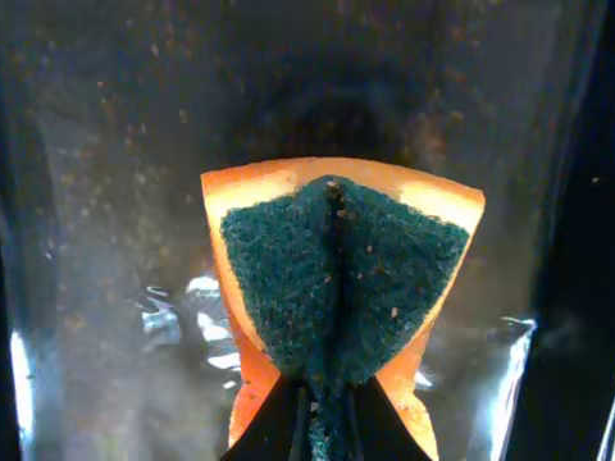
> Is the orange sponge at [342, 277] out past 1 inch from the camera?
yep
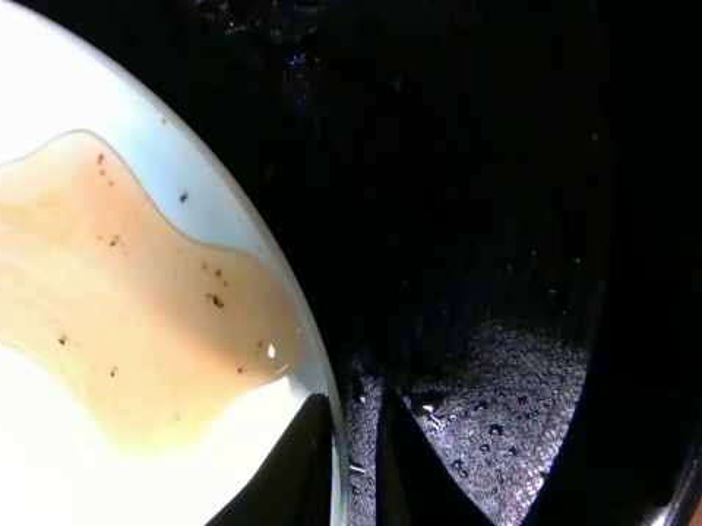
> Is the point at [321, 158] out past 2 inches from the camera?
yep
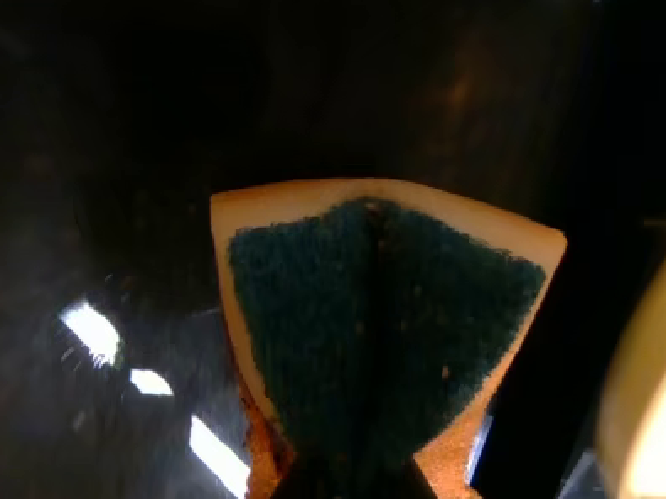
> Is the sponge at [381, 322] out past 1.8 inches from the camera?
yep
